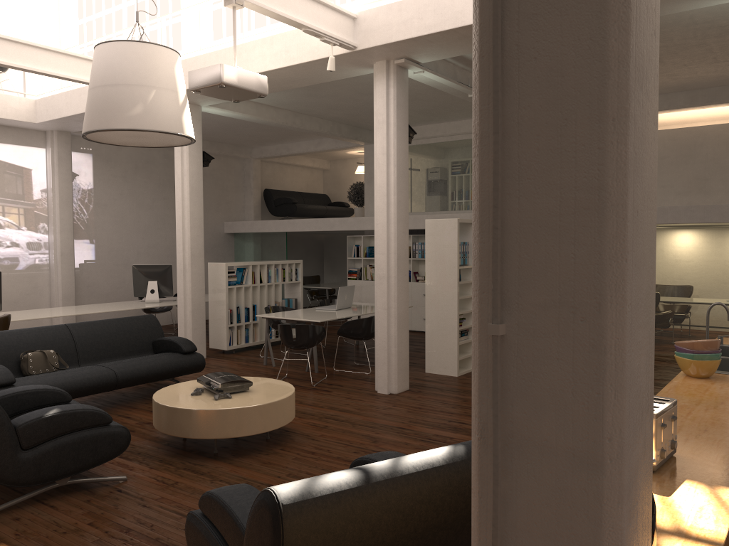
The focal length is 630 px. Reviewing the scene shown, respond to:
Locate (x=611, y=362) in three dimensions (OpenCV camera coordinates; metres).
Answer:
(0.60, 0.22, 1.54)

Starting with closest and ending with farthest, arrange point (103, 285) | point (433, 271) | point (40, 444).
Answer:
point (40, 444) < point (433, 271) < point (103, 285)

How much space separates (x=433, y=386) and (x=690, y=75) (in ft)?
24.4

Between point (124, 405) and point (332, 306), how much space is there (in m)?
5.20

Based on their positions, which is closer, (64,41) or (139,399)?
(139,399)

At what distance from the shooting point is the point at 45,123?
14.0m

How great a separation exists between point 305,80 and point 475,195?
30.6ft

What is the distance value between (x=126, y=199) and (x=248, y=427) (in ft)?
39.1

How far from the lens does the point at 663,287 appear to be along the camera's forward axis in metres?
12.7

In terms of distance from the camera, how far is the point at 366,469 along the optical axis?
3.25 m

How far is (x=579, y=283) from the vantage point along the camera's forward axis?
1.56m

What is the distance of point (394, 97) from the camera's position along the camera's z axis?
9362 mm

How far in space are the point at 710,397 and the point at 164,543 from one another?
13.8ft

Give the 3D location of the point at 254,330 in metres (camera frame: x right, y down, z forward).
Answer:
(-2.39, 1.24, 13.70)

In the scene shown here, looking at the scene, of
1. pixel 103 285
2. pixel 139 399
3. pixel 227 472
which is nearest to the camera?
pixel 227 472

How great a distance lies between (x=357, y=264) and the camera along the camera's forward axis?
17.6 m

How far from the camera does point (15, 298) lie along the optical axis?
14.6 m

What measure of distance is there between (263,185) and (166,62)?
1323 centimetres

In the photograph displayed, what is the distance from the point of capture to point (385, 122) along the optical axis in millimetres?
9373

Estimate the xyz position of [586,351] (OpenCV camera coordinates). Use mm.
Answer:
(548, 194, 1559)

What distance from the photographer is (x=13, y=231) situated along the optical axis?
14.5 metres

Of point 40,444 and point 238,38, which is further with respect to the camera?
point 238,38

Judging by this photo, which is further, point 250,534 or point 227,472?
point 227,472
